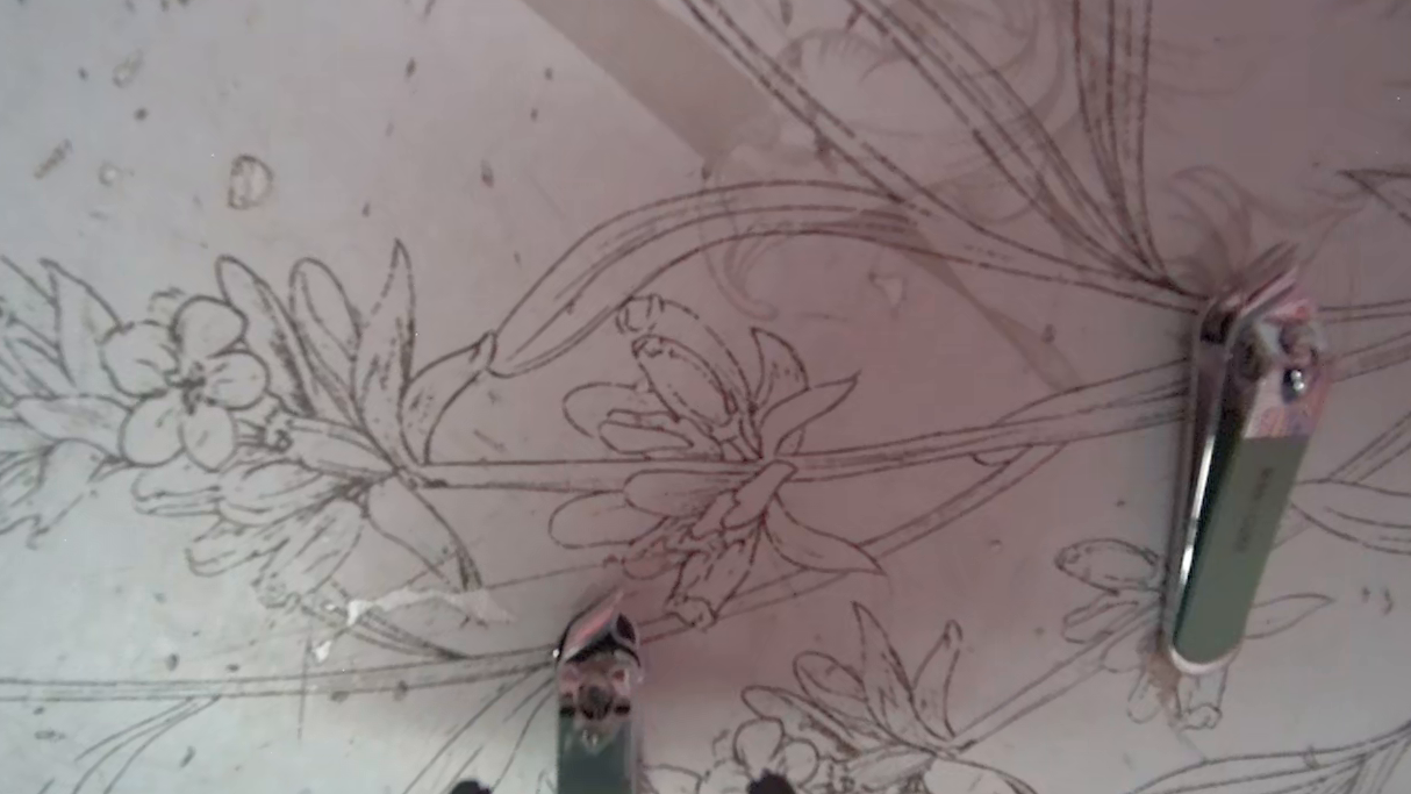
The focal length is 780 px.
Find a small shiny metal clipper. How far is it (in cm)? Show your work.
Location: (1261, 355)
Edge pixels: (1225, 663), (1274, 250)
Size in pixels = √((1274 − 1225)² + (663 − 250)²) = 416 px
Actual size ≈ 6.0 cm
Depth = focal length × actual size / size in pixels = 780 × 6.0 / 416 = 11.2 cm
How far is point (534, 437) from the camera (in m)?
0.11
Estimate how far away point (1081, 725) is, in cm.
12.7
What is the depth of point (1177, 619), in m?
0.12
